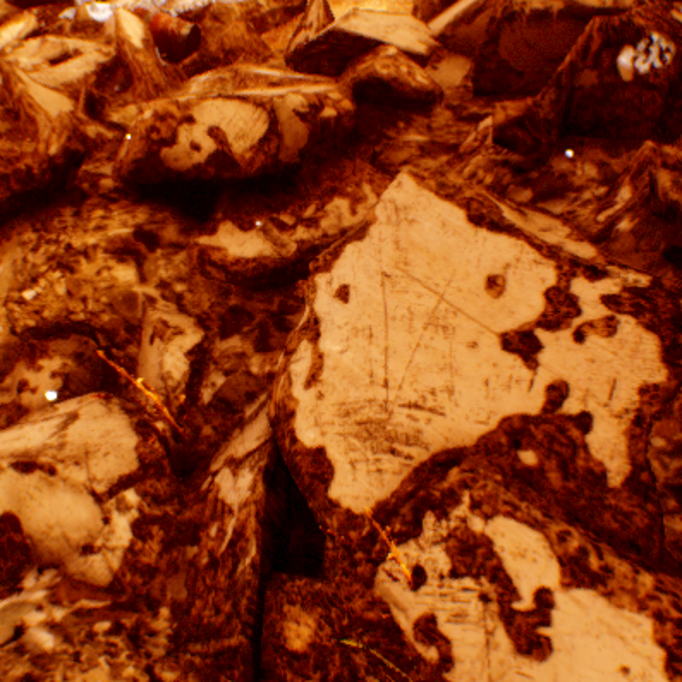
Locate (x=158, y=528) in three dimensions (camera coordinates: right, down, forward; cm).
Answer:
(-94, 94, 280)

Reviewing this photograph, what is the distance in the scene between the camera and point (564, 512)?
237 cm

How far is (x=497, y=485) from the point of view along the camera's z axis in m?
2.37

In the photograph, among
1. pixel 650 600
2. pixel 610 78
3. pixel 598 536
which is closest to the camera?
pixel 650 600

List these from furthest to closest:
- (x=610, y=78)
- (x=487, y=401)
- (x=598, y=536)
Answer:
(x=610, y=78), (x=487, y=401), (x=598, y=536)

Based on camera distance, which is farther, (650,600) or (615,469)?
(615,469)

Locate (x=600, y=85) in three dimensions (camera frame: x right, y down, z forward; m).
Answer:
(1.58, -1.59, 3.42)

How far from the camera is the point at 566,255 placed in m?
2.75

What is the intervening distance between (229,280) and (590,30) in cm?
274

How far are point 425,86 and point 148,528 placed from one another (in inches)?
176

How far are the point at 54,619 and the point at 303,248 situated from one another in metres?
2.64

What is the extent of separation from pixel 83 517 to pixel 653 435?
2.67 meters

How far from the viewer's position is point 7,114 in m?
5.52

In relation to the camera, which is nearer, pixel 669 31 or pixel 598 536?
pixel 598 536

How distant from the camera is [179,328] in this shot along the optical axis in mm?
3465

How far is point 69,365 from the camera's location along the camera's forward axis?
368cm

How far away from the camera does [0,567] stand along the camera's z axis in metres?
2.69

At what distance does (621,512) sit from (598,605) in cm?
40

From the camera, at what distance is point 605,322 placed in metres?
2.60

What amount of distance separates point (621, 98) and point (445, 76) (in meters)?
2.78

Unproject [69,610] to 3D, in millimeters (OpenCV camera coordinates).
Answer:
(-1233, 1207, 2479)

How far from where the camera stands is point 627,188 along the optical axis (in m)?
2.93
